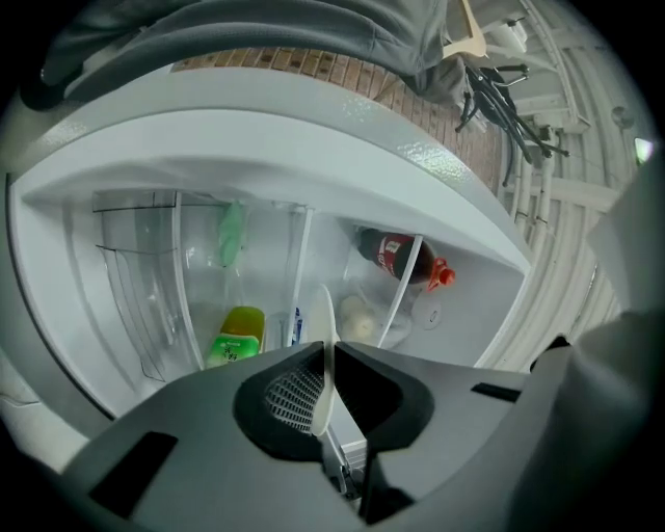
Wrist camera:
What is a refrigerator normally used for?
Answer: It is normally used for keeping food and drinks cold.
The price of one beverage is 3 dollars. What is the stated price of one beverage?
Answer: 3 dollars
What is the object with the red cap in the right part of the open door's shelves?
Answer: A cola bottle
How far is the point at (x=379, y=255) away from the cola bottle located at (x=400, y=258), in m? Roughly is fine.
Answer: 0.07
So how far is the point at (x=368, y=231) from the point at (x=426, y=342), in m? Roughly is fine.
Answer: 0.39
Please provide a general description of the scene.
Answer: A gripper is held in front of an open white door with several shelf compartments, which contain a few bottles and other small items. Grey fabric and a brown slatted surface are visible at the top, and a white ceiling with pipes appears on the right.
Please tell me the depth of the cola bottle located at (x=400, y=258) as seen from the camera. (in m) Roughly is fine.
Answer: 0.30
